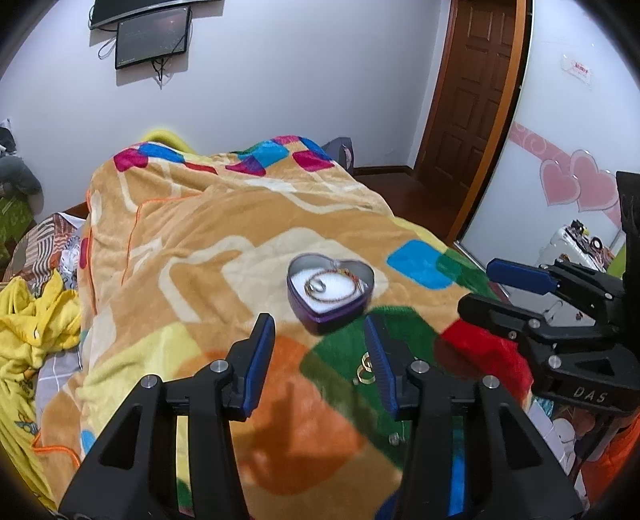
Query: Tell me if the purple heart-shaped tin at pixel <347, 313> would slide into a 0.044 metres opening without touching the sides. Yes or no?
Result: No
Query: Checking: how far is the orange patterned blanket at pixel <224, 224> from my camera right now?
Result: 13.4 inches
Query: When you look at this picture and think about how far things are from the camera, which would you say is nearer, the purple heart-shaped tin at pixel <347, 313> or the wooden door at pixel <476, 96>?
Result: The purple heart-shaped tin
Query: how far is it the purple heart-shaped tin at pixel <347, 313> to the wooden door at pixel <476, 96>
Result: 78.8 inches
